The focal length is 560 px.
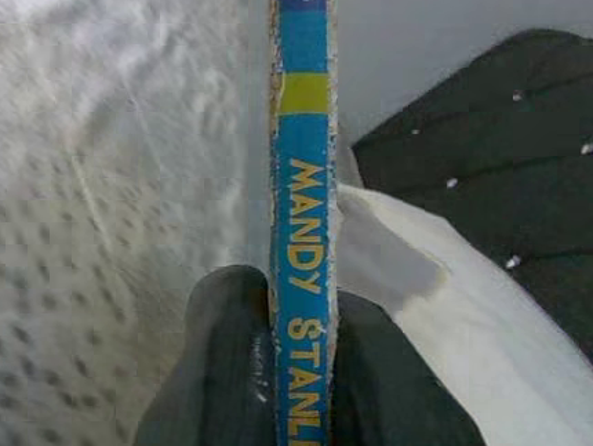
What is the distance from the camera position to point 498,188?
95.2 cm

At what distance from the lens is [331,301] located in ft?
0.23

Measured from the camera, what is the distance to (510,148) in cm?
100.5

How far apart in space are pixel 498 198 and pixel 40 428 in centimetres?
86.7

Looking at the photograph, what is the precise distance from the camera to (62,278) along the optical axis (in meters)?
0.23

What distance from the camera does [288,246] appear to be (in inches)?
2.78

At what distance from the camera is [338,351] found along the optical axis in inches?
2.83

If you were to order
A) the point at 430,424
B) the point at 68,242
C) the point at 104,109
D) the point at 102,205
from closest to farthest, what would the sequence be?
the point at 430,424
the point at 68,242
the point at 102,205
the point at 104,109

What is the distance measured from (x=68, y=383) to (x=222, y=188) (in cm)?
27.8

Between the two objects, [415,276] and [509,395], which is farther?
[415,276]

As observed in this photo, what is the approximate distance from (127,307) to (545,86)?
3.346ft

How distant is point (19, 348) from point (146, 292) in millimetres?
94

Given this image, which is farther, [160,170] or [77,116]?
[160,170]

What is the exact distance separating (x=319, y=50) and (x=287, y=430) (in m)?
0.05

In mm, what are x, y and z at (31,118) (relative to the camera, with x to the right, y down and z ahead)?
(-136, -54, 282)

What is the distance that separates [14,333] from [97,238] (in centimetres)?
8.5

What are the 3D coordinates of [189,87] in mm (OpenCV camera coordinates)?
(-103, -129, 542)

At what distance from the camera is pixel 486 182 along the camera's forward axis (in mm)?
979

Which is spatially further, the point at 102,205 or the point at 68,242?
the point at 102,205

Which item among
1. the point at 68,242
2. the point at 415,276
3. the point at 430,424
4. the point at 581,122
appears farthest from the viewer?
the point at 581,122

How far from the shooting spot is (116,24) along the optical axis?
1.543ft

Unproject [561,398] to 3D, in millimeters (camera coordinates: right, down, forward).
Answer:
(149, 99, 320)

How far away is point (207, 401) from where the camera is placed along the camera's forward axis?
61 millimetres
